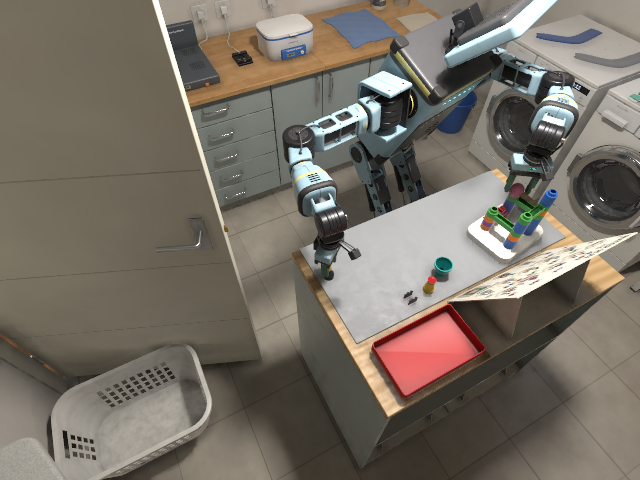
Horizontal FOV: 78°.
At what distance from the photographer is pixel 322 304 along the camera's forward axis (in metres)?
1.200

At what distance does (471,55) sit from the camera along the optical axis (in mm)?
1109

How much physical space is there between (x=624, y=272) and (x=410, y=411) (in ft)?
5.691

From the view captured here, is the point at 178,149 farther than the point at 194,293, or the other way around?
the point at 194,293

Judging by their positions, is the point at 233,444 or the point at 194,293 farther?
the point at 233,444

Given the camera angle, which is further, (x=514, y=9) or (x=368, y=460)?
(x=368, y=460)

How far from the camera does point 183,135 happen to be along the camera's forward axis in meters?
0.892

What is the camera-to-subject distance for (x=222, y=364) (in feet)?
6.399

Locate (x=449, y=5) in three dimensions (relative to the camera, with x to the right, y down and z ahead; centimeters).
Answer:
(93.5, -169.3, 286.2)

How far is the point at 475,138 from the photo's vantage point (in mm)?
2805

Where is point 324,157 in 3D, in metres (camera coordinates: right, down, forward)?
(0.029, -0.536, 2.574)

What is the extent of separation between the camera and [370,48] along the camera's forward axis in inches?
85.03

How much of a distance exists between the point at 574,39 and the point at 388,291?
199.9 centimetres

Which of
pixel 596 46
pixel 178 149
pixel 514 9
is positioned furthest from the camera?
pixel 596 46

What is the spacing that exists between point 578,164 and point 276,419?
6.719 feet

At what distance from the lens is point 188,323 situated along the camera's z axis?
1.592 meters

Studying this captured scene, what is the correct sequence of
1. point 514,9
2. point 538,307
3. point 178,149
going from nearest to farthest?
point 178,149 < point 514,9 < point 538,307

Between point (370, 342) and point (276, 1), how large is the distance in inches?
80.95

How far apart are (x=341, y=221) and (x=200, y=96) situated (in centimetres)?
123.8

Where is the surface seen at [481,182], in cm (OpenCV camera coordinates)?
(61.6, -21.9, 151.1)

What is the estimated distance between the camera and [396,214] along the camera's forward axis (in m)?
1.411

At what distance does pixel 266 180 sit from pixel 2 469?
185.0cm

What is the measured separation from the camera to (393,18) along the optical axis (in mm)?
2384
